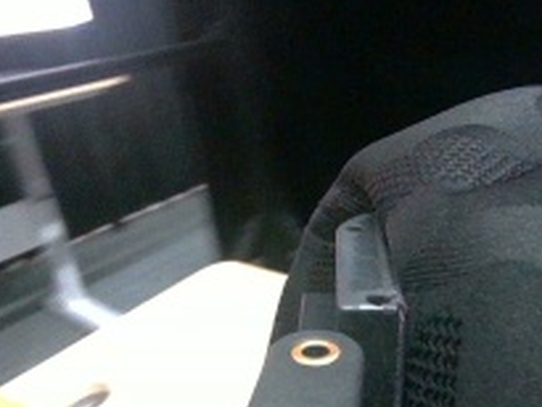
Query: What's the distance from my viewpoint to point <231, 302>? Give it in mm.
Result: 636 mm
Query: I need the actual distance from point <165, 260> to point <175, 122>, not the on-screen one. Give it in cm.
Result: 64.8 cm
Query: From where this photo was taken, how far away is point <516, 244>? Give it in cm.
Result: 7.5 cm
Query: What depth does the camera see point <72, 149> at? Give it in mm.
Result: 2262 mm
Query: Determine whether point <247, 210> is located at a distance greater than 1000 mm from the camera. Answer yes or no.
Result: yes
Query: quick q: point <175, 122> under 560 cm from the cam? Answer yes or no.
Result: yes
